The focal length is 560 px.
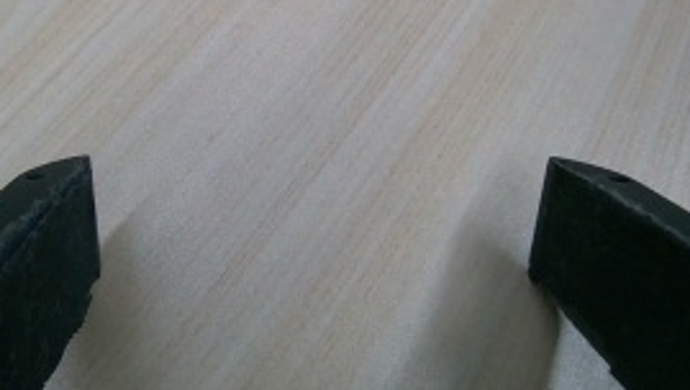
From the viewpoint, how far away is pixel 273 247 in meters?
0.106

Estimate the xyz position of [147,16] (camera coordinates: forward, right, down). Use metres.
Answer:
(0.124, -0.046, -0.042)

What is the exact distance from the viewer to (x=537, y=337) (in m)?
0.106

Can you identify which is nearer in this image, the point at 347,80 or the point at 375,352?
the point at 375,352

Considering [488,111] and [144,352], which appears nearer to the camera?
[144,352]

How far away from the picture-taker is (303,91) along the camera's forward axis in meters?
0.121

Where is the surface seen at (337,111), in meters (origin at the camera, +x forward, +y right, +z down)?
(0.120, -0.002, -0.018)

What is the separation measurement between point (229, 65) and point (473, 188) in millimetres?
58

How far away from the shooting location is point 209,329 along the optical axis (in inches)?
3.87

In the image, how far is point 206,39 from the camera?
0.123 metres

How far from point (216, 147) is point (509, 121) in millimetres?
62

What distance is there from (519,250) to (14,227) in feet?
0.289

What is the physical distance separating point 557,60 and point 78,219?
10.9cm

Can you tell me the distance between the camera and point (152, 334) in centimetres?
9.6

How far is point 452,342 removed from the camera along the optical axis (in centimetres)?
10.4

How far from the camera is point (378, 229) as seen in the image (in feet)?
0.362

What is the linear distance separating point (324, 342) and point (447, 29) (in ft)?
0.255

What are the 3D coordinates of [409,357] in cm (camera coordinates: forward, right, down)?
(10.1, 1.1, 2.8)

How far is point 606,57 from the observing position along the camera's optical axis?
13.5 cm

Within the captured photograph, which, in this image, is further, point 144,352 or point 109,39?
point 109,39

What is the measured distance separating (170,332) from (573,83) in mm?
101
